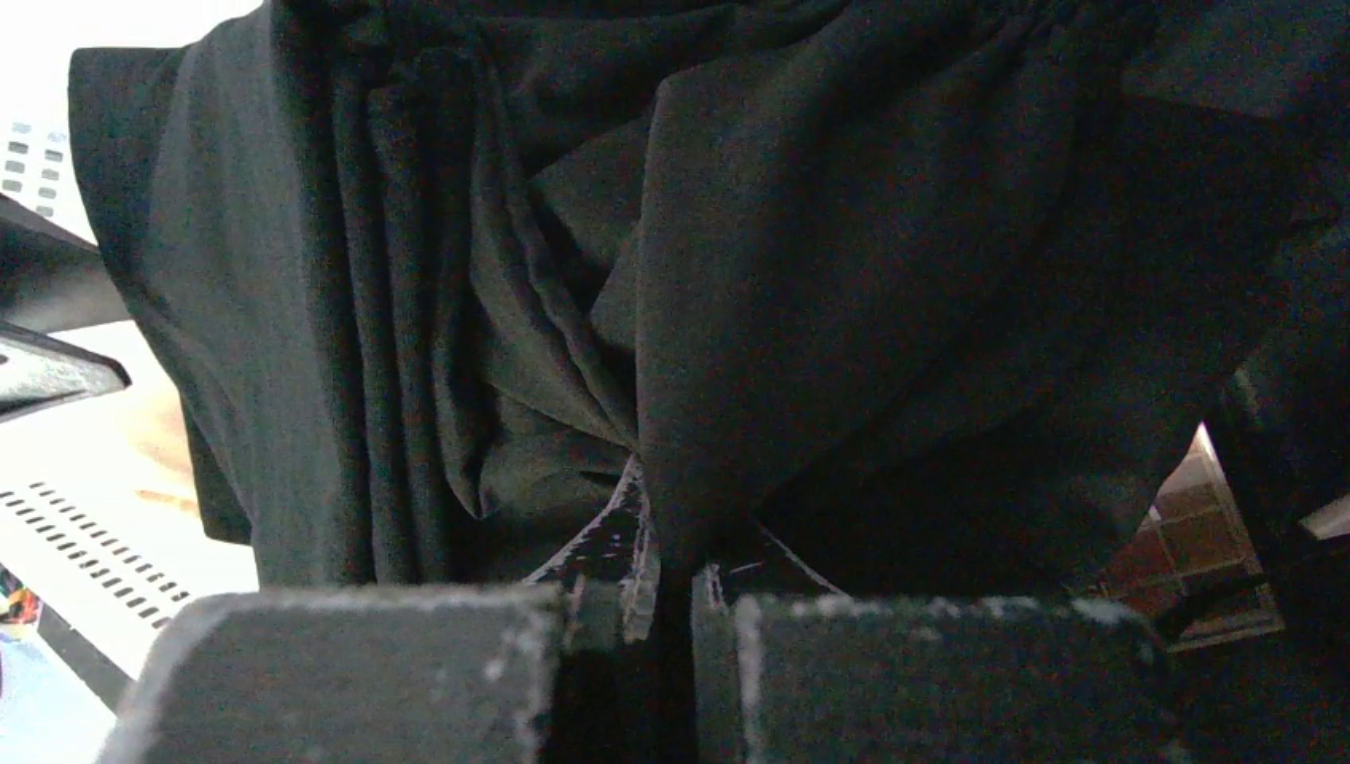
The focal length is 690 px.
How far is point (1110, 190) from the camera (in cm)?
16.3
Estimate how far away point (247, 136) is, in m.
0.163
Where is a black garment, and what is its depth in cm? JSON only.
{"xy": [799, 245], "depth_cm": 12.8}
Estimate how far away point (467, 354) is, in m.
0.163
